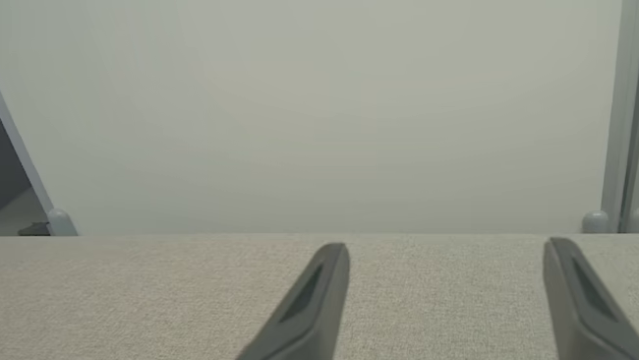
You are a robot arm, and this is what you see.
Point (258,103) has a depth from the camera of 29.1 in.
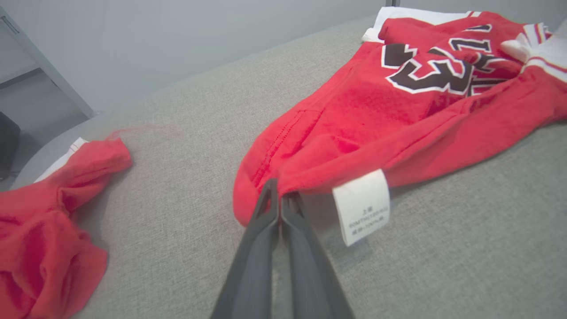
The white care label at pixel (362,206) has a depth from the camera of 3.9 in.
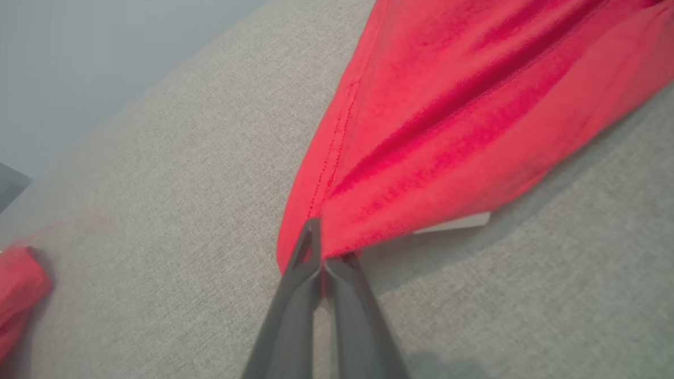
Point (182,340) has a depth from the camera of 5.3 in.
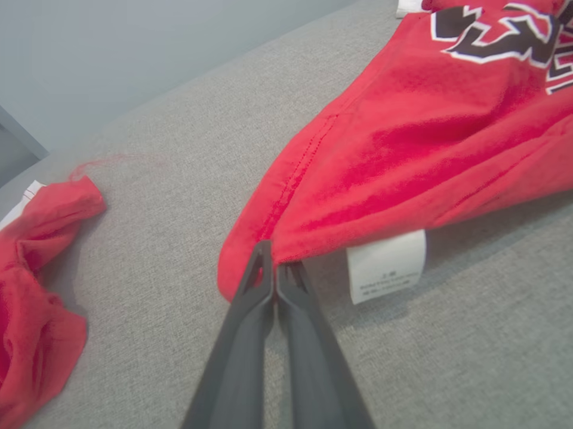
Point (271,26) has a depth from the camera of 23.0 in.
